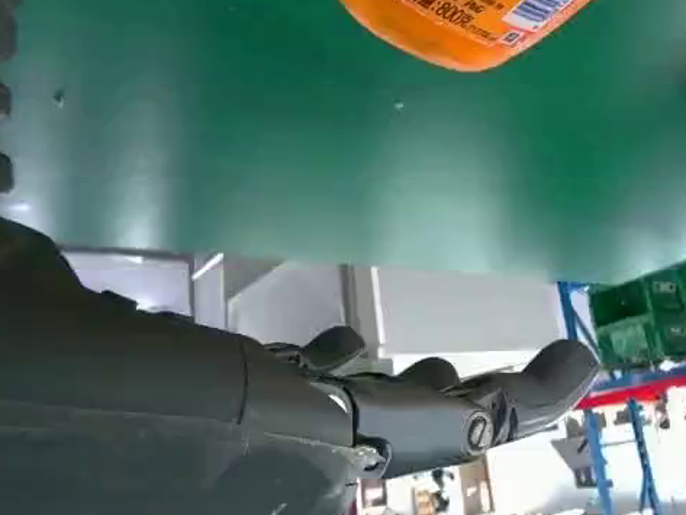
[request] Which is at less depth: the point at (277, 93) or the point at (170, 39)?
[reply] point at (170, 39)
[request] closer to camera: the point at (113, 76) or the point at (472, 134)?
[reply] point at (113, 76)
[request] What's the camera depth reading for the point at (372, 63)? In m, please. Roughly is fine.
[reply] 0.31
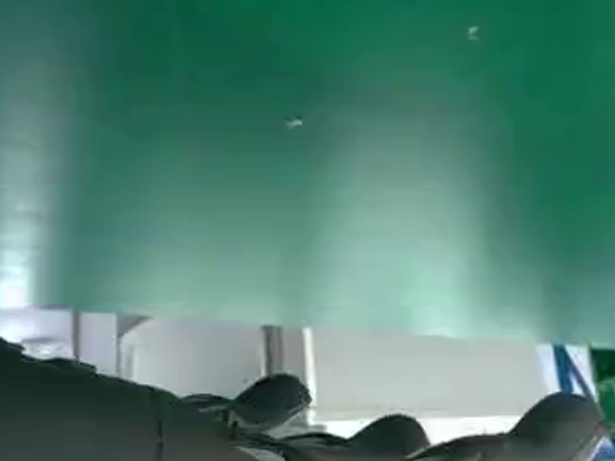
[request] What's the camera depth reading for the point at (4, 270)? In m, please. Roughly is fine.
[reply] 0.41
